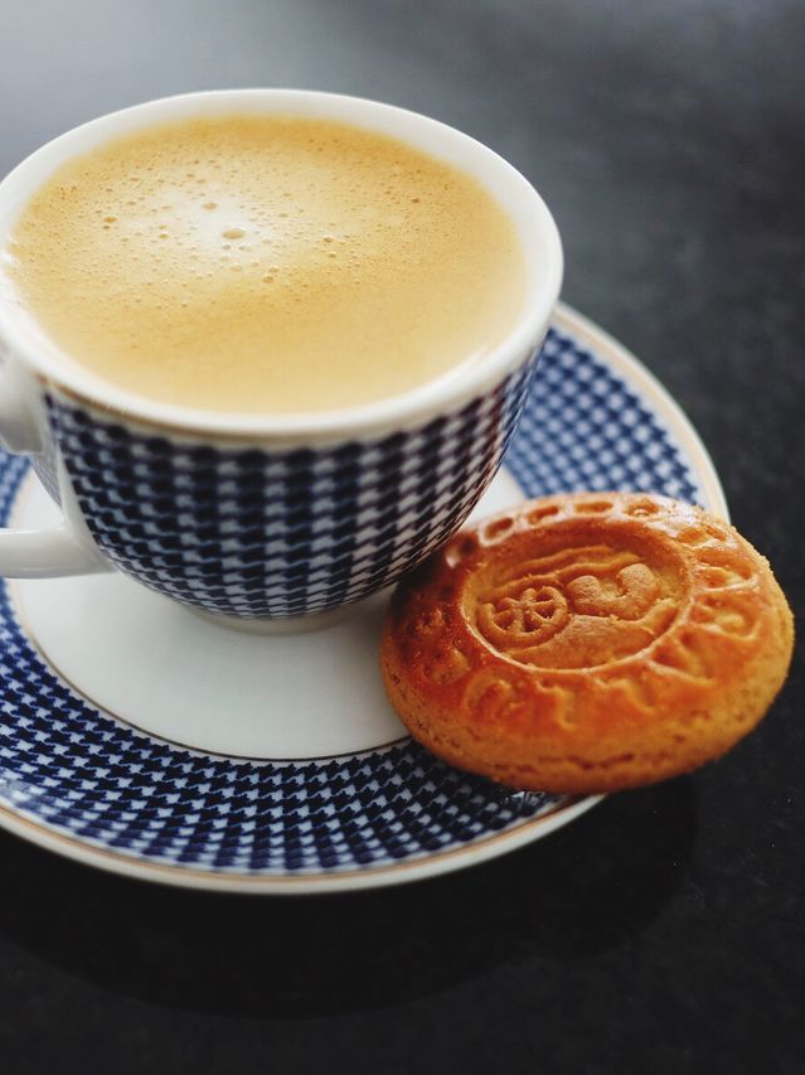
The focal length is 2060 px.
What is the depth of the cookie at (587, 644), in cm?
26.9
